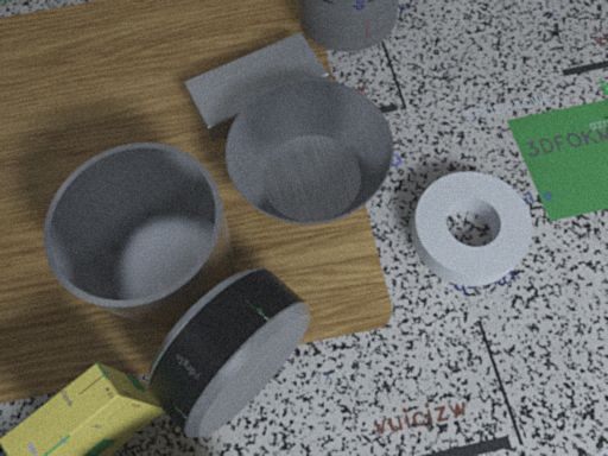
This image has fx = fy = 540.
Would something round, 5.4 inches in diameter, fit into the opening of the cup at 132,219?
No.
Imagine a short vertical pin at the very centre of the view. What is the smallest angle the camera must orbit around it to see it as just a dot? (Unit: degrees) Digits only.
24
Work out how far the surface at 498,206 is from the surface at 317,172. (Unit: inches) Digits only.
4.5
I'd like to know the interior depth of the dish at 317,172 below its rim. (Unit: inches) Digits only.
1.5
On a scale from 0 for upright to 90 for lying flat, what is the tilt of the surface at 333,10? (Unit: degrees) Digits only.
0
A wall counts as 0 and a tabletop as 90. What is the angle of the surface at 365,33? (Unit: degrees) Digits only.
0
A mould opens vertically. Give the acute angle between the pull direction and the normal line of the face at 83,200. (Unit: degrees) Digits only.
86
